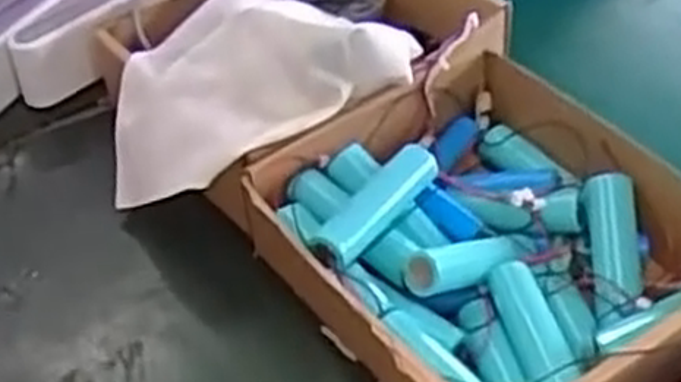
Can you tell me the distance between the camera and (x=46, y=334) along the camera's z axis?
463 mm

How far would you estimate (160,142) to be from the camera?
474mm

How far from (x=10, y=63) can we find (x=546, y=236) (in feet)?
0.912

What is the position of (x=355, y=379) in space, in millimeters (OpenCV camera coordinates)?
(5, 78, 452)

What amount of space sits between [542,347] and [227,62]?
0.190m

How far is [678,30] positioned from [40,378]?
0.411m

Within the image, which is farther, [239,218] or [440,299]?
[239,218]

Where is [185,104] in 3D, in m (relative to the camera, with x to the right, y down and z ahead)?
(-0.071, -0.039, 0.488)

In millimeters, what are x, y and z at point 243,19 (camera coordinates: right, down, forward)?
(-47, -83, 519)

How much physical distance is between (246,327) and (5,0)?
8.60 inches

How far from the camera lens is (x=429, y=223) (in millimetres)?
476

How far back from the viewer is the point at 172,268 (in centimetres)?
49.8

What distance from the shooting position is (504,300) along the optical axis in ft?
1.485

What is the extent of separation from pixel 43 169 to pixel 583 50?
334 millimetres

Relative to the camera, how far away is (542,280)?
458 mm

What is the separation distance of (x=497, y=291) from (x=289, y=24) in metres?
0.153

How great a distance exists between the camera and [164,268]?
497mm

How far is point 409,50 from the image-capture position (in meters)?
0.504

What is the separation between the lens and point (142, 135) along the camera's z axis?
1.574 feet
